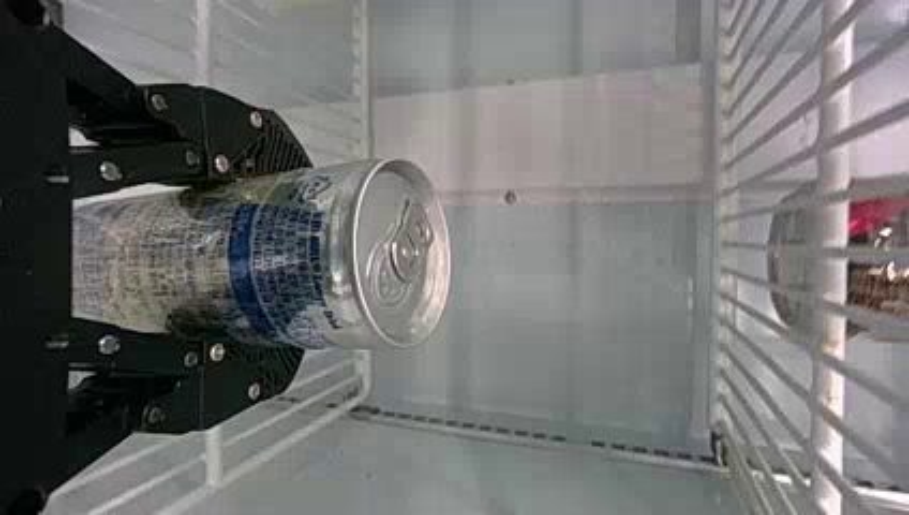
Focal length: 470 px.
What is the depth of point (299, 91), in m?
0.416
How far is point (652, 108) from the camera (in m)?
0.332
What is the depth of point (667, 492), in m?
0.280
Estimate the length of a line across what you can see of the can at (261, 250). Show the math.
Physical size ≈ 4.6 cm
Endpoints: (261, 179), (261, 344)
Size in pixels = 344 − 179 = 165 px
